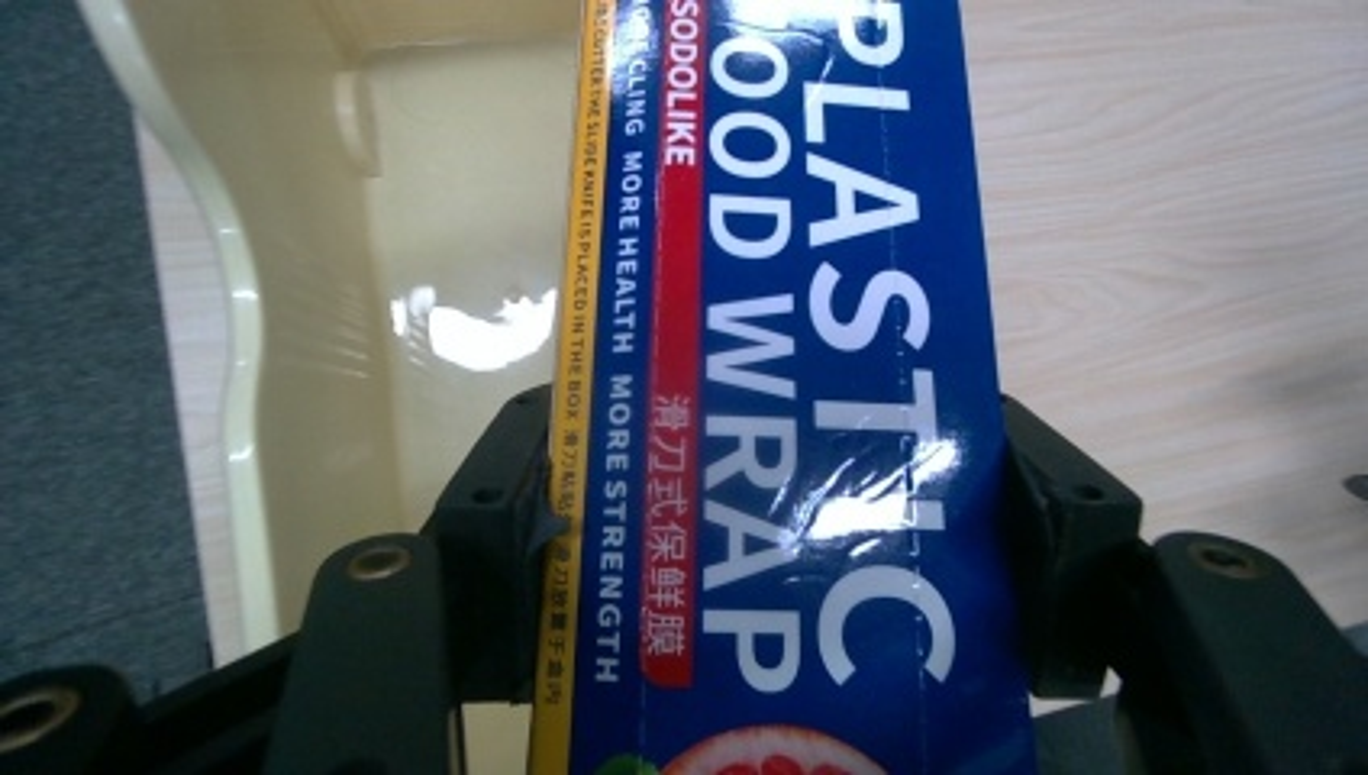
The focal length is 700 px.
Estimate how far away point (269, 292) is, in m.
0.236
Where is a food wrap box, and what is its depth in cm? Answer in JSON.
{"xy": [782, 628], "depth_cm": 7.8}
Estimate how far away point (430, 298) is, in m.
0.371
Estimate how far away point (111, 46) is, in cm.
18.2
